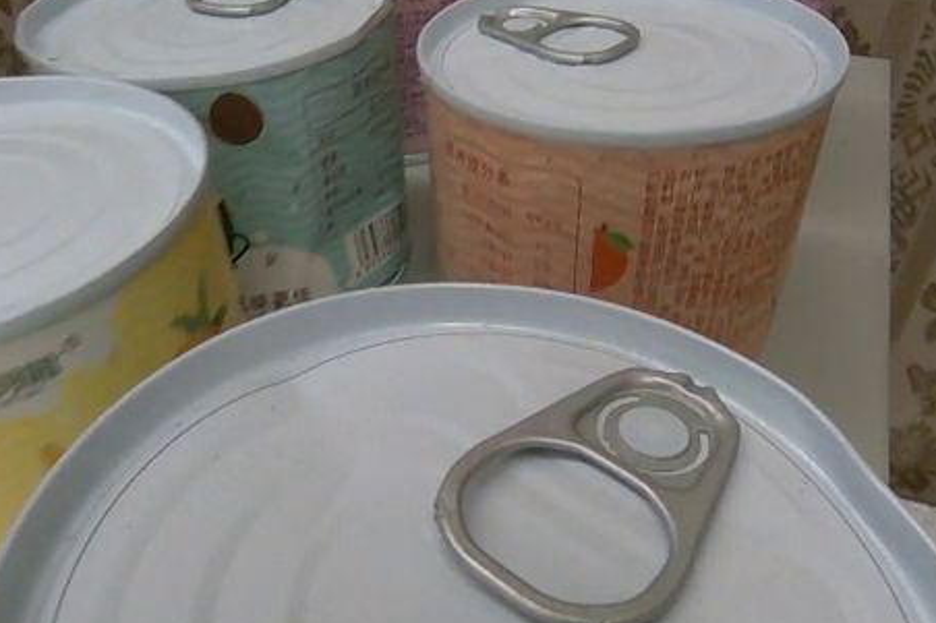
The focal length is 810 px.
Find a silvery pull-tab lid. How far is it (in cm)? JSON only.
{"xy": [682, 462], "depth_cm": 6.7}
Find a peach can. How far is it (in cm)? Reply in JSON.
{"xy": [630, 121], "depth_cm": 12.5}
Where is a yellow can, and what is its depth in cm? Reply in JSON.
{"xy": [9, 251], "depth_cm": 10.4}
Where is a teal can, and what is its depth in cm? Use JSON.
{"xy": [272, 42], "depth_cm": 15.2}
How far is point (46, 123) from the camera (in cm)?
13.0
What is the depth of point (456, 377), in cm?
7.6
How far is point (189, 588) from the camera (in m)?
0.061
